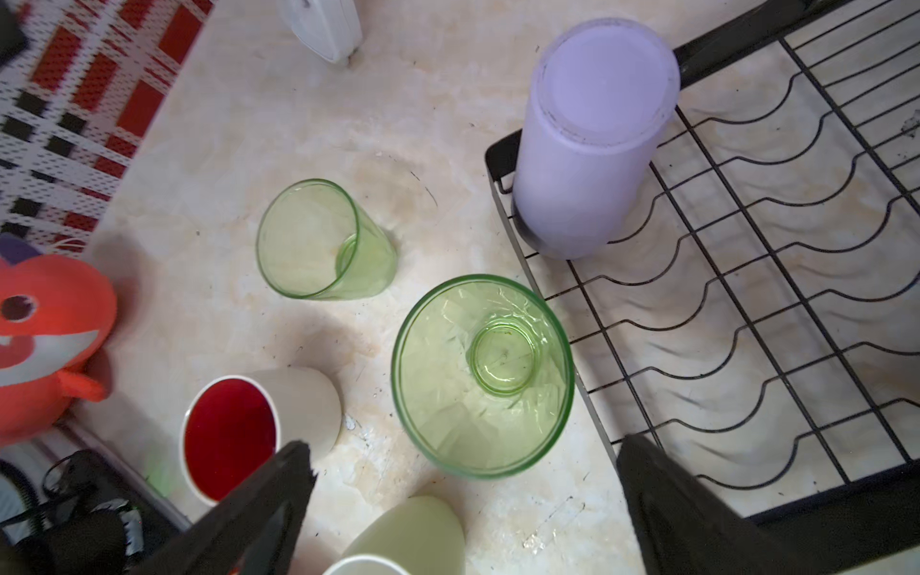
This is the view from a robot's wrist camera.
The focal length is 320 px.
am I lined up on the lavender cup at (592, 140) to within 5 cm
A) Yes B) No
B) No
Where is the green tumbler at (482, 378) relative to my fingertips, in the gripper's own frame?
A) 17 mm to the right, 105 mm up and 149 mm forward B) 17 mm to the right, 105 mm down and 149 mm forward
B) 17 mm to the right, 105 mm down and 149 mm forward
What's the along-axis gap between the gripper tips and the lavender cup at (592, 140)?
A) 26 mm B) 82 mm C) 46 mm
B) 82 mm
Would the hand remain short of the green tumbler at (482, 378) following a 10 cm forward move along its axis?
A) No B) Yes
B) Yes
